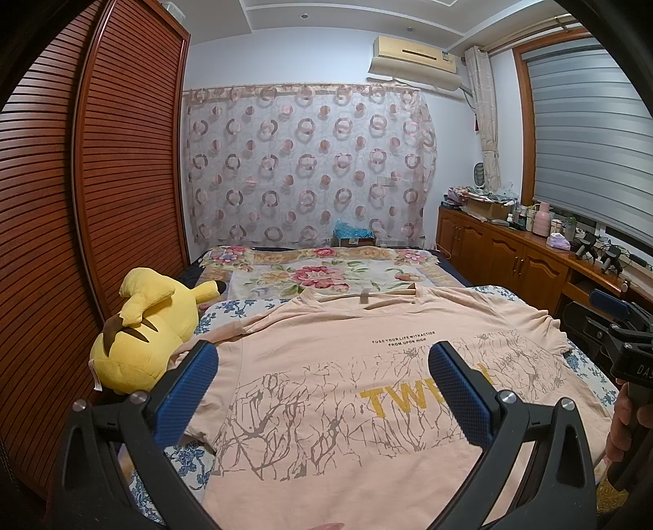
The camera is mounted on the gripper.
(1) how far between the spot at pixel (326, 87) and the peach T-shirt @ (326, 387)
Solution: 7.4 feet
(2) Identify the one closer to the camera: the peach T-shirt @ (326, 387) or the floral blanket @ (326, 277).
Solution: the peach T-shirt
(3) Give me the range from the camera to the yellow plush toy @ (143, 338).
Solution: 1.4 feet
(4) Camera-to-spot at pixel (326, 87) range?
Solution: 5.7 feet
(5) Estimate the depth separation of the spot at pixel (463, 187) relative to the spot at pixel (489, 400).
Solution: 5.8 feet
(6) As seen in the photo, which lies farther from the camera: the spot at pixel (409, 267) or the spot at pixel (241, 76)?
Solution: the spot at pixel (241, 76)
